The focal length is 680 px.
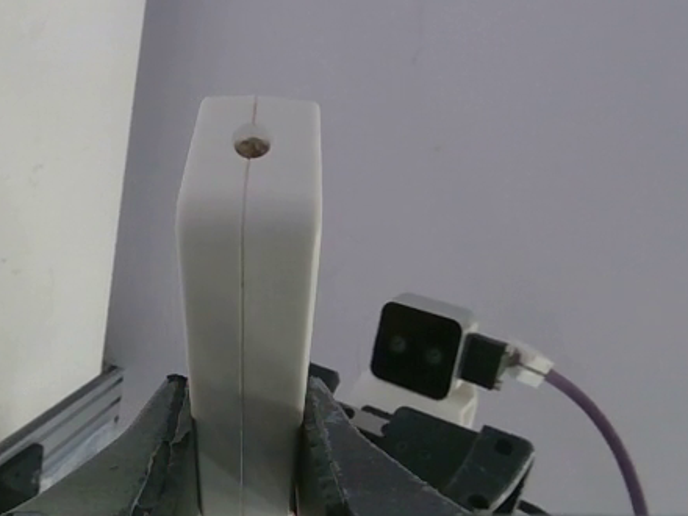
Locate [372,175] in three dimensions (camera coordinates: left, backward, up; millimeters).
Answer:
(-28, -756, 88)

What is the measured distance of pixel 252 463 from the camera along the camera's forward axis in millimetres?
115

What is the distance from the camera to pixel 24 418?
2.065 feet

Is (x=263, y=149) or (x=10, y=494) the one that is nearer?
(x=263, y=149)

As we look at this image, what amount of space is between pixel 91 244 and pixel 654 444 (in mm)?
651

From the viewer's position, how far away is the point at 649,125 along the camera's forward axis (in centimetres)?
71.3

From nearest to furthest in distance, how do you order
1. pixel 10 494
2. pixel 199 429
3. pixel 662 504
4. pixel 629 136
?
pixel 199 429, pixel 10 494, pixel 629 136, pixel 662 504

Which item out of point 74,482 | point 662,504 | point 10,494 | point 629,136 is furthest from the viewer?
point 662,504

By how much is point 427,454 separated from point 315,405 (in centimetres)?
17.9

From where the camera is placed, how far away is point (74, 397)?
2.385ft

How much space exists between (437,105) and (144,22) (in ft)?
1.08

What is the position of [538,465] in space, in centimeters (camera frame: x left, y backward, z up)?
(-22.1, -79.7, -23.9)

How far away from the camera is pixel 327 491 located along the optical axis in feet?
0.28

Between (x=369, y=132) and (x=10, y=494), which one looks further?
(x=369, y=132)

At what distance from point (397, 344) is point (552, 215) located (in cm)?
45.3

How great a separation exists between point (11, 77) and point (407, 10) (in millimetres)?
397

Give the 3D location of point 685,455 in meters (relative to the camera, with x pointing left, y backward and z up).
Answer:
(-0.371, -0.776, -0.218)

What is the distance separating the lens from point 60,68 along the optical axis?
1.871 ft

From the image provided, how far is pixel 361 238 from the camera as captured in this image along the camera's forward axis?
771 millimetres

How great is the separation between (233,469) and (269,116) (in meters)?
0.06

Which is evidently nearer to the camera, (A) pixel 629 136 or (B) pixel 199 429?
(B) pixel 199 429

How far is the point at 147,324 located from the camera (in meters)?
0.82

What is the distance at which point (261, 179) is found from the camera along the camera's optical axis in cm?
9.0
